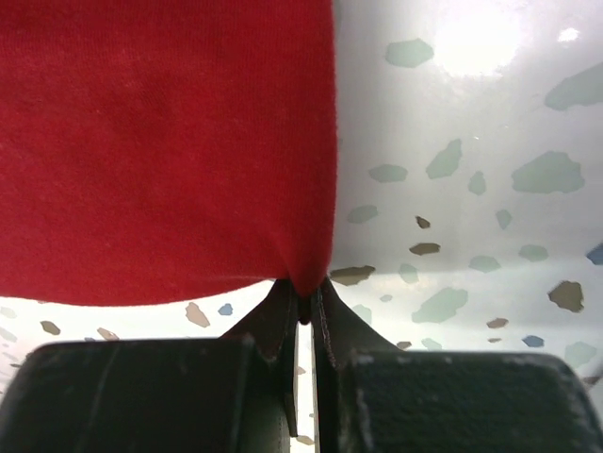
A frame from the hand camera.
Prompt: Quick one: point <89, 151> or point <169, 54>, which is farther out from the camera? Answer in a sentence.
Response: Depth comparison of point <169, 54> and point <89, 151>: the farther is point <89, 151>.

Prompt: Quick one: point <225, 291> or the red hem located at <171, 142>, which is farther out from the camera? Answer in a sentence.
Response: Depth comparison of the red hem located at <171, 142> and point <225, 291>: the farther is point <225, 291>.

Prompt: Quick one: point <582, 328> or point <489, 85>, which is farther out from the camera? Answer in a sentence.
Response: Depth comparison of point <489, 85> and point <582, 328>: the farther is point <582, 328>.

Prompt: Tell me the distance between the camera and point <362, 102>. Answer in a sentence.
Response: Relative to the camera, point <362, 102> sits at a depth of 4.1 inches.

Prompt: Please report the distance between the lens and point <21, 68>. Tell me briefly.
Response: Point <21, 68> has a depth from the camera of 4.1 inches.

Prompt: How far does point <225, 291> sit from the red hem located at <171, 142>? Answer in a sentence.
Response: Between the red hem located at <171, 142> and point <225, 291>, the distance is 2.7 inches.

